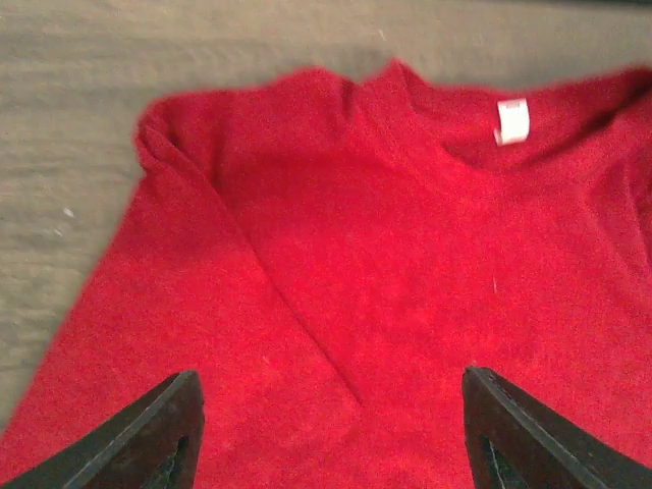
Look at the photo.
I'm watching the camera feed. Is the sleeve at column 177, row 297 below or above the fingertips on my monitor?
above
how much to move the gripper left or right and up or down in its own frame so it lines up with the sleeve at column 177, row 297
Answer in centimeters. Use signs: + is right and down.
-7.9, 3.7
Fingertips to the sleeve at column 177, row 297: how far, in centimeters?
13.5
